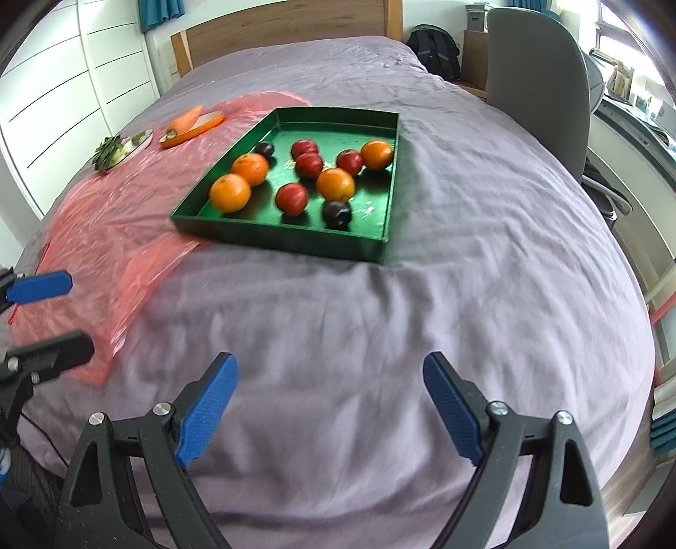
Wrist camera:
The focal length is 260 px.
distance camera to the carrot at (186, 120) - 46 centimetres
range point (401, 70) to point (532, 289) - 109 centimetres
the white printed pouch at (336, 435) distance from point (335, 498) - Not found
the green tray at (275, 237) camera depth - 22 centimetres
